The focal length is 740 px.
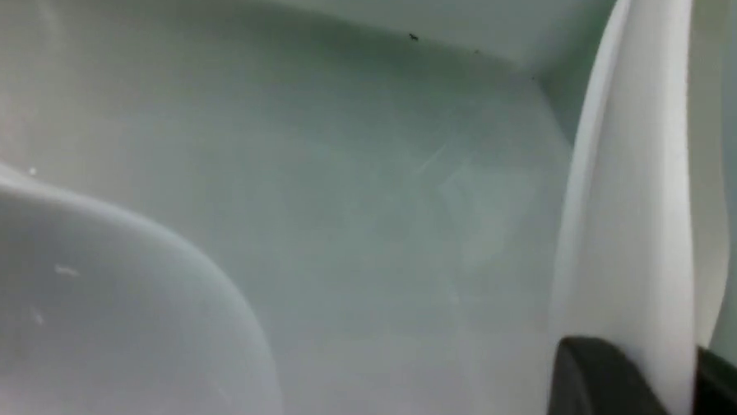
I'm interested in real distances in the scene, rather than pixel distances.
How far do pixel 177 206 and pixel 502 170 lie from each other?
18.3 cm

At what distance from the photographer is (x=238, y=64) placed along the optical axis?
1.114 feet

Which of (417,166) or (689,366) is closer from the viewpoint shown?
(689,366)

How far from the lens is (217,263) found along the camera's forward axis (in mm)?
278

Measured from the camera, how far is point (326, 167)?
0.332 m

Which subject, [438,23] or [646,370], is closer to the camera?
[646,370]

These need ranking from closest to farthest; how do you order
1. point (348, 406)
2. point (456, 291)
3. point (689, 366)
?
point (689, 366) < point (348, 406) < point (456, 291)

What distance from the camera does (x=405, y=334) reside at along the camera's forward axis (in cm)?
30.5

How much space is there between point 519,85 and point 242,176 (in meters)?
0.212

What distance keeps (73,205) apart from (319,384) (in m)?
0.108

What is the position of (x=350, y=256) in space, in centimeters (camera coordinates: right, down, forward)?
(-0.7, 2.1, 31.2)

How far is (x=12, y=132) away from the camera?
0.264 meters

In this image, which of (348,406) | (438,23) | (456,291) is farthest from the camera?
(438,23)

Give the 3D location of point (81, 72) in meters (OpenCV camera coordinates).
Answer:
(-0.114, -0.053, 0.292)

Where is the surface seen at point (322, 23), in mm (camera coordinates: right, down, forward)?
(-24, -95, 385)

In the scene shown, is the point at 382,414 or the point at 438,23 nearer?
the point at 382,414

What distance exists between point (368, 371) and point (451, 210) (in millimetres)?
102

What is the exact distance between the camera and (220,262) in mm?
279

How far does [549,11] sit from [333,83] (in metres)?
0.149

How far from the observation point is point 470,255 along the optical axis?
0.349 meters

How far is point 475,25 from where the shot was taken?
429 mm

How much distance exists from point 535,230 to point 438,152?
0.208 feet

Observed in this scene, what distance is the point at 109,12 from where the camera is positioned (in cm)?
31.6
